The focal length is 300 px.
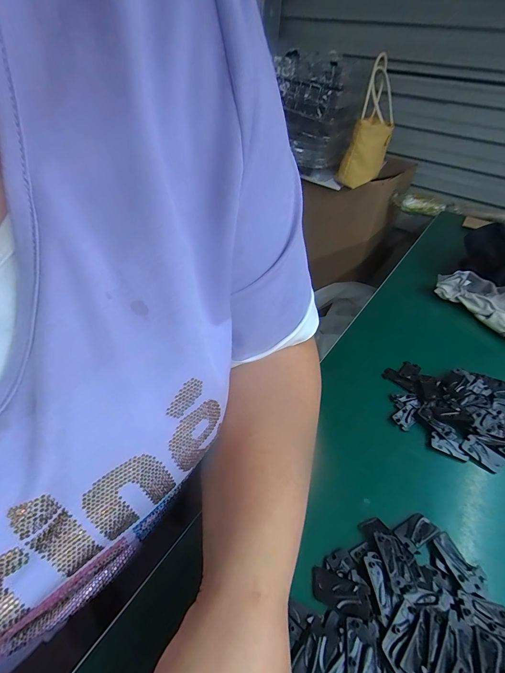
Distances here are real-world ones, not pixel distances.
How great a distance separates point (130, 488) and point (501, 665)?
22.6cm

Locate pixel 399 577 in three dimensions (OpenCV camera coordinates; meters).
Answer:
(0.095, 0.156, 0.198)

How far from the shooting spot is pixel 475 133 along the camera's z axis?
0.78 metres

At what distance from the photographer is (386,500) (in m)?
0.24

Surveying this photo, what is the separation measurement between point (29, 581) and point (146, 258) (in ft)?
0.52

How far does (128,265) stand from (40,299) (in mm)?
36

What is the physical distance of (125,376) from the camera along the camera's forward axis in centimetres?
14.7

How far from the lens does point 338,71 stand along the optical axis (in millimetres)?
650

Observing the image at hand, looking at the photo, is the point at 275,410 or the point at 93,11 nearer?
the point at 93,11

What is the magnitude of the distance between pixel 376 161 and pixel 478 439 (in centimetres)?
70.4

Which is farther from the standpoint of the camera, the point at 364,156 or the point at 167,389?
the point at 364,156

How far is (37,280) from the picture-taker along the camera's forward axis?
0.12 metres

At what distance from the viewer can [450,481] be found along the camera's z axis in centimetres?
25.8

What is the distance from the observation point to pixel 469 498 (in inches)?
9.74

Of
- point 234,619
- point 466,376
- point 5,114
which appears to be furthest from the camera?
point 466,376

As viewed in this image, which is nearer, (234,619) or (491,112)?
(234,619)

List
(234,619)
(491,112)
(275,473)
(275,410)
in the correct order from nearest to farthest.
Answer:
1. (234,619)
2. (275,473)
3. (275,410)
4. (491,112)

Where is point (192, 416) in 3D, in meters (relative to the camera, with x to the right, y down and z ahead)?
(-0.035, 0.046, 0.176)

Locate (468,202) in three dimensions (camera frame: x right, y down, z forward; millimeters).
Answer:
(642, -398, 905)

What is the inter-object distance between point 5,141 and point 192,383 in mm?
124

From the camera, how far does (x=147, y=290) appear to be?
141mm

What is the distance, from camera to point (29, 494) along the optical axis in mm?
128

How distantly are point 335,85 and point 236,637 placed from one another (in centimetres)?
88.2
